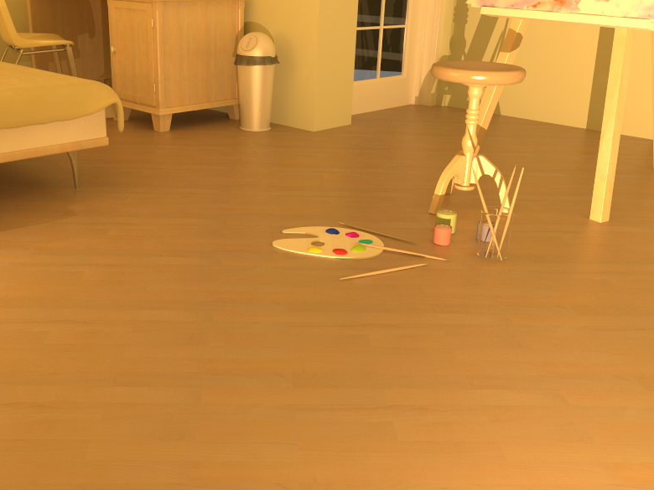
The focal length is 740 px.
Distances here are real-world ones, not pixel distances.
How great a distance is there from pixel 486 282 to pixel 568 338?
0.38 metres

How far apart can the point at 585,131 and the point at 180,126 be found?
2.42 m

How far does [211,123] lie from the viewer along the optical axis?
435cm

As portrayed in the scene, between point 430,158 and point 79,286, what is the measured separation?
2127mm

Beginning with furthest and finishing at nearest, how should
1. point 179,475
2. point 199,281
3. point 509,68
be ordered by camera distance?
point 509,68, point 199,281, point 179,475

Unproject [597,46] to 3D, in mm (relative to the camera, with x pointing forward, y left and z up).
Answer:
(4501, -1604, 1181)

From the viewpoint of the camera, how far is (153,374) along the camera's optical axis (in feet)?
5.45

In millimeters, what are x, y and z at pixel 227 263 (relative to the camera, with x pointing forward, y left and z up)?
(2311, 311, -58)

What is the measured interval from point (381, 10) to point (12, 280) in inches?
132

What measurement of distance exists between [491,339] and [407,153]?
2.04m

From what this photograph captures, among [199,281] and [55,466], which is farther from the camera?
[199,281]

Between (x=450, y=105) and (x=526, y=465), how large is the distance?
161 inches

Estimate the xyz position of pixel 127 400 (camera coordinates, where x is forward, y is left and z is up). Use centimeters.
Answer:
(156, 42, -33)

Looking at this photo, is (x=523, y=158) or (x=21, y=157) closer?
(x=21, y=157)

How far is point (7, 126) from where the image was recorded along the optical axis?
8.49ft

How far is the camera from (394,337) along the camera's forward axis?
74.8 inches

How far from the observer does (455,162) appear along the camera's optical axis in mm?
2882

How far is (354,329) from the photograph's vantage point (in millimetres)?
1927

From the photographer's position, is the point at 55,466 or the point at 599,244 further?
the point at 599,244

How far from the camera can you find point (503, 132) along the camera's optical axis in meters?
4.44

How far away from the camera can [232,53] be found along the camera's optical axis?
434cm

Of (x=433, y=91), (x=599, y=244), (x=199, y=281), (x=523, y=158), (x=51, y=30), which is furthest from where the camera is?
(x=433, y=91)

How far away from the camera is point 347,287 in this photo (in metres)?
2.18
